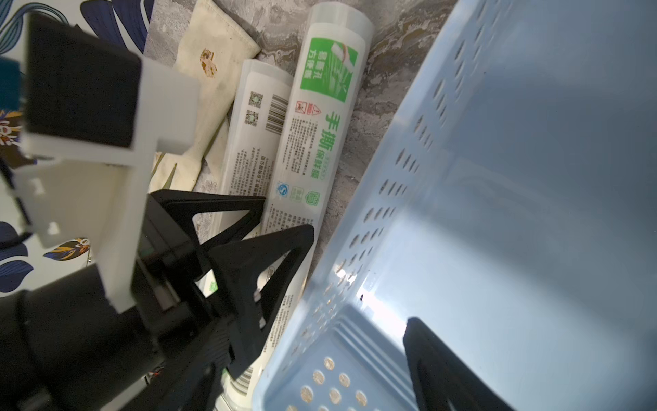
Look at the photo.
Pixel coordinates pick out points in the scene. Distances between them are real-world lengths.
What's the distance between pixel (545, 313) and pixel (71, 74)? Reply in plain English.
Roughly 22.8 centimeters in a straight line.
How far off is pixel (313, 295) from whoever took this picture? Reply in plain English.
11.6 centimeters, roughly.
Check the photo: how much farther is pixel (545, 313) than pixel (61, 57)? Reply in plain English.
7.1 centimeters, approximately.
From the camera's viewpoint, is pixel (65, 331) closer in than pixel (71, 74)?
nope
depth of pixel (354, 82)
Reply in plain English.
Roughly 16.7 centimeters.
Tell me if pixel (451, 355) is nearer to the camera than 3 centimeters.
nope
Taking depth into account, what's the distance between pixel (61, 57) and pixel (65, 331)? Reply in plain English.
Somewhere around 9.3 centimeters.
